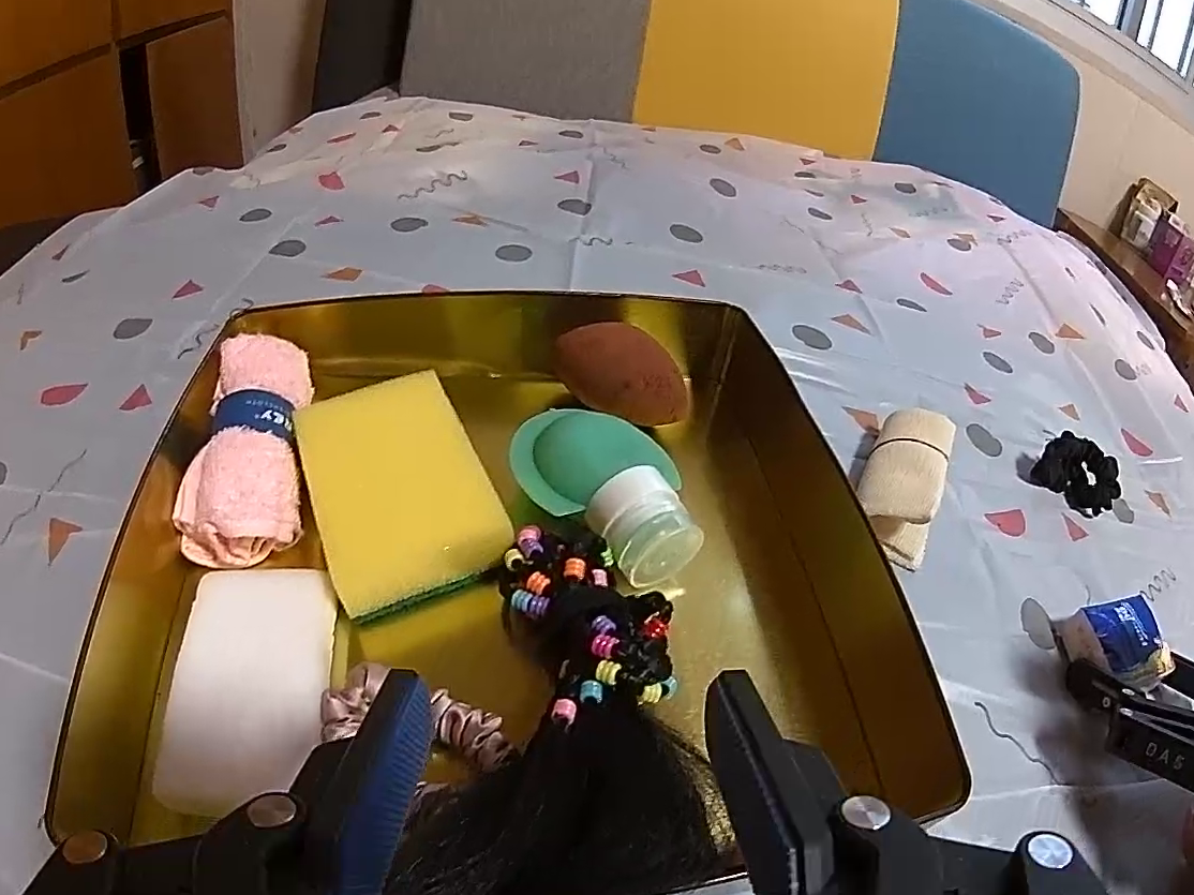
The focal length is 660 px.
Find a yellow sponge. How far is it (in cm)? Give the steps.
Location: (411, 516)
Edge pixels: (315, 519), (480, 464)
Apparent size = sqrt((480 - 315)^2 + (519 - 464)^2) = 174 px
Actual size: about 6.8 cm
Distance = focal length * actual size / apparent size = 660 * 6.8 / 174 = 25.8 cm
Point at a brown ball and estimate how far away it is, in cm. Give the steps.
Location: (613, 366)
Edge pixels: (555, 344), (689, 396)
Apparent size = sqrt((689 - 555)^2 + (396 - 344)^2) = 144 px
Actual size: about 7.0 cm
Distance = focal length * actual size / apparent size = 660 * 7.0 / 144 = 32.1 cm
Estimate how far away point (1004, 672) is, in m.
0.258
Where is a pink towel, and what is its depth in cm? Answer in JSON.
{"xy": [238, 501], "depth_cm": 23.7}
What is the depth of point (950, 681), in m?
0.252
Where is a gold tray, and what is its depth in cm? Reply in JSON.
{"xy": [792, 593], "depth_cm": 27.4}
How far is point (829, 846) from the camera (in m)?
0.070
